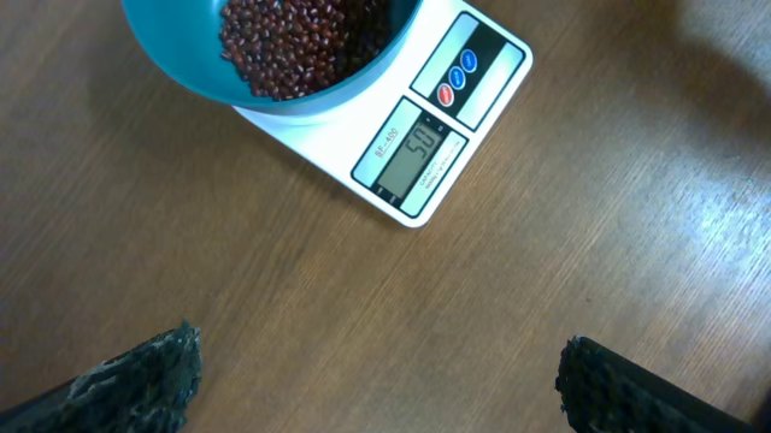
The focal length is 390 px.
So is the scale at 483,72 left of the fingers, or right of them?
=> right
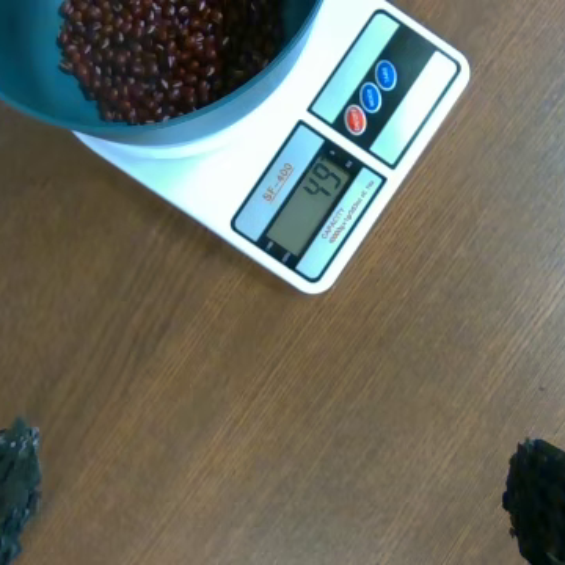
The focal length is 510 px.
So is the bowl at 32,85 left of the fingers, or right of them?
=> left
